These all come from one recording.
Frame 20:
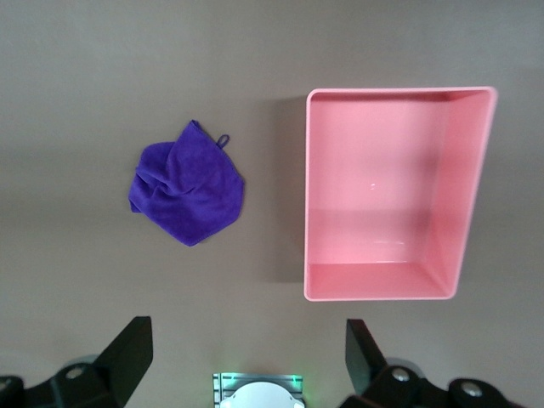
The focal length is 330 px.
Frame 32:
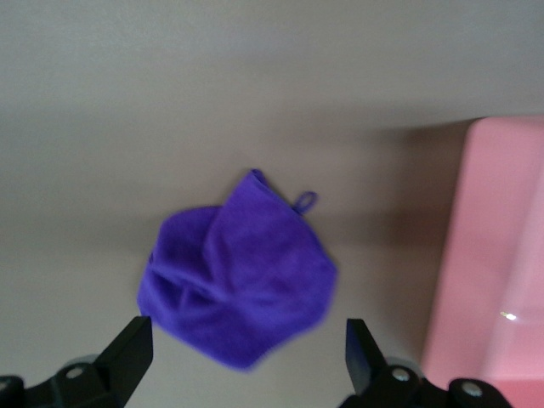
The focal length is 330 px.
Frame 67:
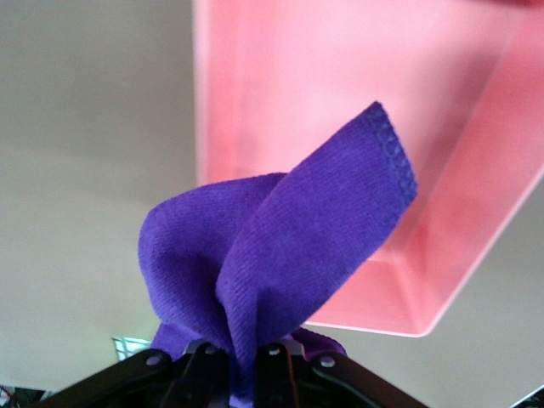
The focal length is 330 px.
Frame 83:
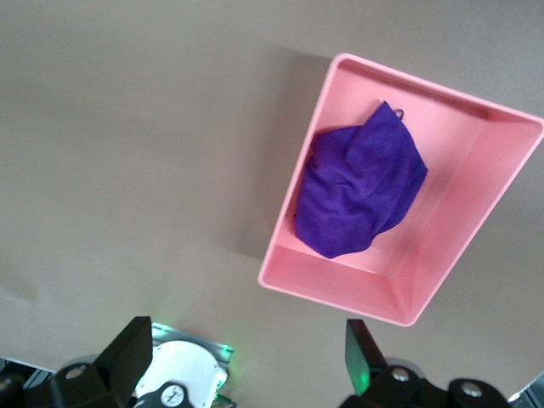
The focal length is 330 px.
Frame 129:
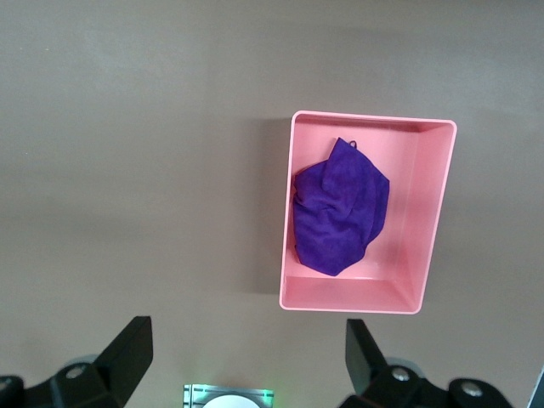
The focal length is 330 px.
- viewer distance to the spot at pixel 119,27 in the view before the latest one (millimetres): 430
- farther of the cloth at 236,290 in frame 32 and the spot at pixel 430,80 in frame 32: cloth at 236,290 in frame 32
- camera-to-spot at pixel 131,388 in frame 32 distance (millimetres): 128
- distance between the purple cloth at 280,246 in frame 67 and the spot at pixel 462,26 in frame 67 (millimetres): 260
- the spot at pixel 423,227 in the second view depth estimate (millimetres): 306
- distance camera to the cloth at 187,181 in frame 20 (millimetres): 542
